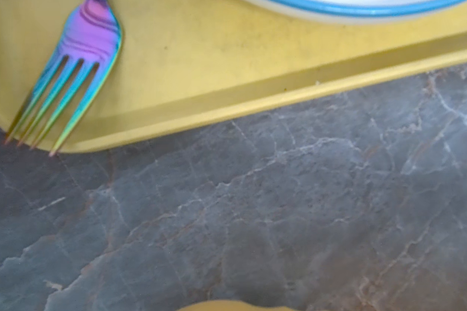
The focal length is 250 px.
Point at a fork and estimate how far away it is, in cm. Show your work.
Location: (86, 50)
Opposite edges: (54, 50), (106, 77)
Span in pixels = sqrt((106 - 54)**2 + (77 - 50)**2) = 59 px
Physical span ~ 2.2 cm
Depth = focal length * physical span / span in pixels = 250 * 2.2 / 59 = 9.3 cm
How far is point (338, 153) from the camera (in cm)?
10.4
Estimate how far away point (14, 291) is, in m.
0.099
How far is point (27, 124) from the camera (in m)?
0.087
